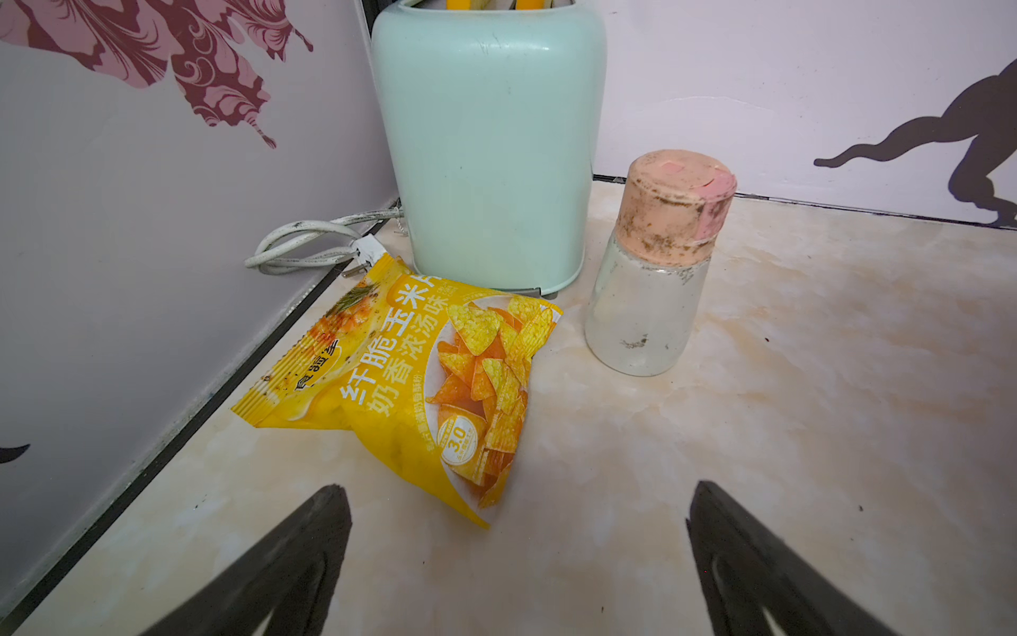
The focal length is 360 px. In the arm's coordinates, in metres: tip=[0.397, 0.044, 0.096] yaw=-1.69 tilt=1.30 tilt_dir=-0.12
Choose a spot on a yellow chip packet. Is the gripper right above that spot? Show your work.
Yellow chip packet: at (419, 381)
Spot straight below the gripper: (515, 583)
Error right in the image ≈ -0.045 m
Error up in the image ≈ 0.068 m
Image right, in the arm's axes = (cos(yaw), sin(yaw)) = (cos(-1.69), sin(-1.69)) = (-0.119, -0.993)
Image up, in the arm's axes = (-sin(yaw), cos(yaw)) = (0.993, -0.119)
Move = error right × image right + error up × image up = -0.045 × (-0.119, -0.993) + 0.068 × (0.993, -0.119) = (0.073, 0.037) m
Goal = tip + move = (0.397, 0.044) + (0.073, 0.037) = (0.470, 0.081) m
Length of the move = √(0.073² + 0.037²) = 0.082 m
Lined up (within 0.02 m)? 0.082 ≥ 0.02, so no
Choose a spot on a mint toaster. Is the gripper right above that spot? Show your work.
Mint toaster: at (483, 153)
Spot straight below the gripper: (515, 583)
Error right in the image ≈ -0.014 m
Error up in the image ≈ 0.154 m
Image right, in the arm's axes = (cos(yaw), sin(yaw)) = (cos(-1.69), sin(-1.69)) = (-0.119, -0.993)
Image up, in the arm's axes = (-sin(yaw), cos(yaw)) = (0.993, -0.119)
Move = error right × image right + error up × image up = -0.014 × (-0.119, -0.993) + 0.154 × (0.993, -0.119) = (0.155, -0.004) m
Goal = tip + move = (0.397, 0.044) + (0.155, -0.004) = (0.552, 0.040) m
Length of the move = √(0.155² + (-0.004)²) = 0.155 m
Lined up (within 0.02 m)? 0.155 ≥ 0.02, so no
